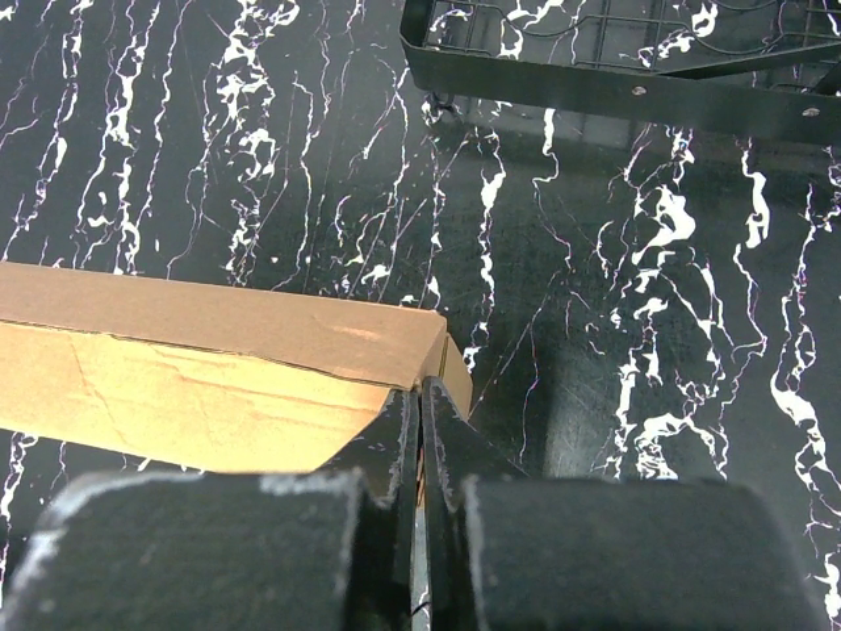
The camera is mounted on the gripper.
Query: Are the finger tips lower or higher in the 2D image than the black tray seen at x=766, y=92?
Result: Lower
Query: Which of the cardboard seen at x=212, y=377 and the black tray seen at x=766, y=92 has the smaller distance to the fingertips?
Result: The cardboard
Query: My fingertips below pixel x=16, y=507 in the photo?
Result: No
